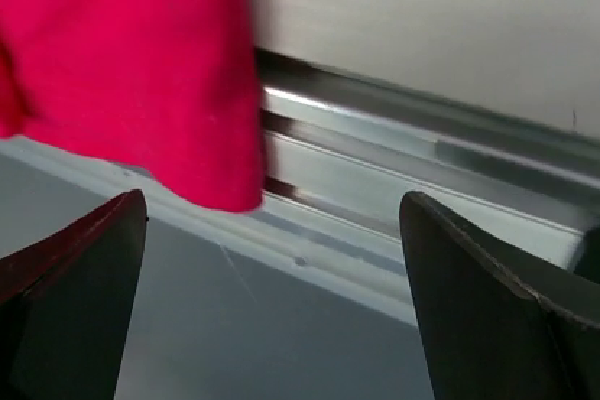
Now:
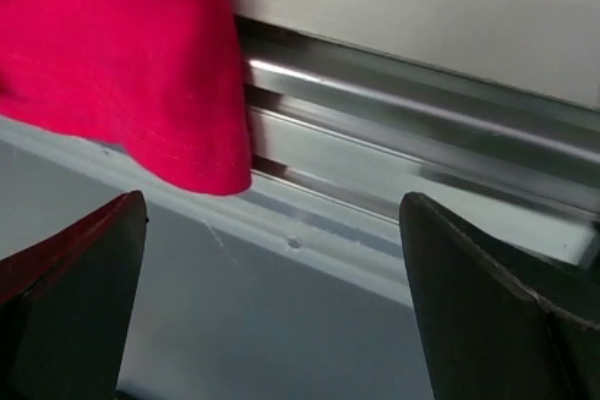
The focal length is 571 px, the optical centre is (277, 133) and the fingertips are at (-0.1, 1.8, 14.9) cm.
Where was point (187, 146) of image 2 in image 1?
[205, 165]
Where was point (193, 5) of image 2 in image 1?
[217, 35]
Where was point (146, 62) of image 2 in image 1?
[170, 85]
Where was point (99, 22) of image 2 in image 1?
[130, 50]
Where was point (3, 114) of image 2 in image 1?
[32, 138]
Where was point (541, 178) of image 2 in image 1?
[526, 195]
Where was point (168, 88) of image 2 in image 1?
[189, 109]
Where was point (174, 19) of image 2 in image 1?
[200, 47]
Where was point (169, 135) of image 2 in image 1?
[189, 155]
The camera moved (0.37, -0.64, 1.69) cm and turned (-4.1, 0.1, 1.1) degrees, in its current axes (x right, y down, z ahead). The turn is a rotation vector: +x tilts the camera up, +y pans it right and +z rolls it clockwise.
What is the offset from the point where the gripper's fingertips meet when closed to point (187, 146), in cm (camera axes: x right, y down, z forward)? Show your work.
Same point in image 1: (205, 165)
Lens distortion: small
With the camera's turn undone = (205, 165) rotated by (4.1, -0.1, -1.1) degrees = (204, 125)
Disparity in y = 125 - 146 = -21 px
Pixels from centre = 125 - 133 = -8 px
Depth = (focal length × move down - pixels from centre × move ahead) / disparity = (571 × (-0.64) - (-8) × 1.69) / (-21) = (-365.44 - (-13.52)) / (-21) = -351.92 / (-21) = 16.8 cm
Right of the camera = (x - centre x) × depth / focal length = (187 - 277) × 16.8 / 571 = -2.6 cm
Down from the camera = (y - centre y) × depth / focal length = (146 - 133) × 16.8 / 571 = 0.4 cm
From the fingertips = (right, down, depth) - fingertips = (-2.6, 0.4, 16.8) - (-0.1, 1.8, 14.9) = (-2.5, -1.4, 1.9) cm
If I closed now, would that point be between the fingertips? no
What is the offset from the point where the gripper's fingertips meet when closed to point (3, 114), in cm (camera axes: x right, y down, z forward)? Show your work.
Same point in image 1: (32, 138)
Lens distortion: small
With the camera's turn undone = (32, 138) rotated by (4.1, -0.1, -1.1) degrees = (30, 102)
Disparity in x = 30 - 3 = 27 px
Pixels from centre = 30 - 277 = -247 px
Depth = (focal length × move right - pixels from centre × move ahead) / disparity = (571 × 0.37 - (-247) × 1.69) / 27 = (211.27 - (-417.43)) / 27 = 628.7 / 27 = 23.3 cm
Right of the camera = (x - centre x) × depth / focal length = (3 - 277) × 23.3 / 571 = -11.2 cm
Down from the camera = (y - centre y) × depth / focal length = (114 - 133) × 23.3 / 571 = -0.8 cm
From the fingertips = (right, down, depth) - fingertips = (-11.2, -0.8, 23.3) - (-0.1, 1.8, 14.9) = (-11.1, -2.6, 8.4) cm
If I closed now, would that point be between the fingertips? no
